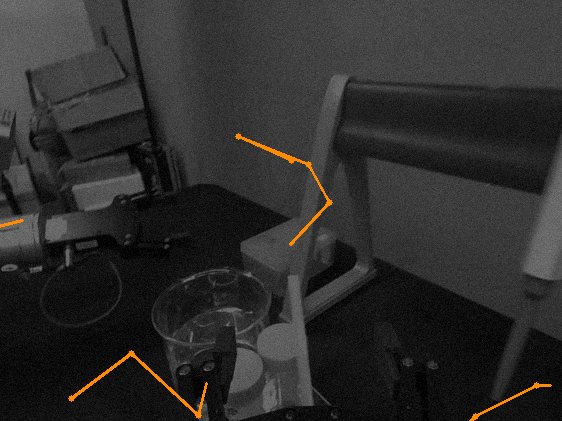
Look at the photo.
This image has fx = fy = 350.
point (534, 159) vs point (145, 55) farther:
Point (145, 55)
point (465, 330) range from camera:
0.395 m
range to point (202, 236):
0.629 m
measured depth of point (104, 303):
0.466 m
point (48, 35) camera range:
2.054 m
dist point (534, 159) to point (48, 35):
2.631 m
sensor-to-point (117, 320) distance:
0.433 m
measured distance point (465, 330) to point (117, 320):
0.421 m
